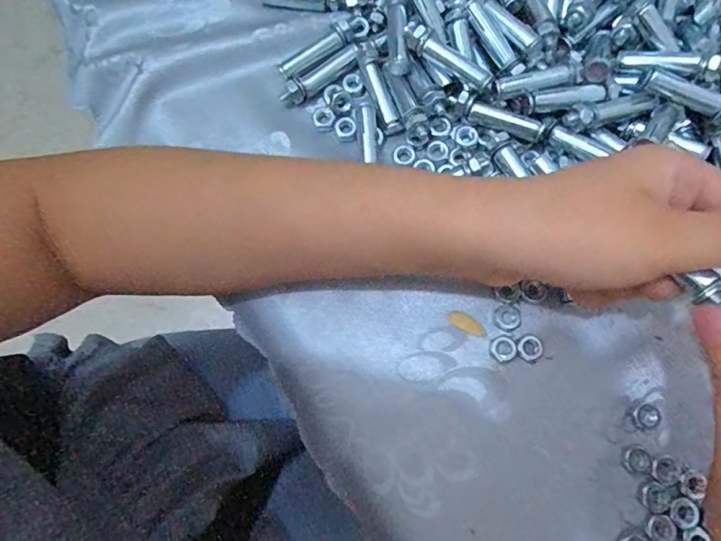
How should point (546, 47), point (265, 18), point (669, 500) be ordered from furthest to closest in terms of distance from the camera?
point (265, 18)
point (546, 47)
point (669, 500)

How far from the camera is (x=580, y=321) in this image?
0.25 metres

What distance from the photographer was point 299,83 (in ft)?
0.92

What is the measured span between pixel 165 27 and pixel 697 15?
31.7cm

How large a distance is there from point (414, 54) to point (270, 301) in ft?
0.53

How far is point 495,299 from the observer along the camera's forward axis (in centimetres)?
25.5

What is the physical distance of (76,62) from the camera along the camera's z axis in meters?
0.31

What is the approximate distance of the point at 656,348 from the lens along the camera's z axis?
0.25 m

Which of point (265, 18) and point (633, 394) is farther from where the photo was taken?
point (265, 18)

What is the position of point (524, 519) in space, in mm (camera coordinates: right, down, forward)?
(79, 120, 232)

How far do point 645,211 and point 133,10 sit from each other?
1.030ft

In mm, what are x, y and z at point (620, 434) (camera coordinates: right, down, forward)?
(131, 82, 237)

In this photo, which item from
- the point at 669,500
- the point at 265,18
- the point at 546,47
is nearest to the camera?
the point at 669,500

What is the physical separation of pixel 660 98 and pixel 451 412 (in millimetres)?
205

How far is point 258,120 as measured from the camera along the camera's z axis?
0.28m

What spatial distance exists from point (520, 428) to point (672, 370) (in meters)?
0.09

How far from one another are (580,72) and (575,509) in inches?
8.93

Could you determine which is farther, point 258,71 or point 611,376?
point 258,71

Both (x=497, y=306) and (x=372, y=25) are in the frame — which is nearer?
(x=497, y=306)

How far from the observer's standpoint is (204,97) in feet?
0.95

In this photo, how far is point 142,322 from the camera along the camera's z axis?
1.709ft

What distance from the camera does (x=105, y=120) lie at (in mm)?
311

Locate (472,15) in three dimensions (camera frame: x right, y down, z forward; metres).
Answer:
(0.064, -0.145, 0.265)
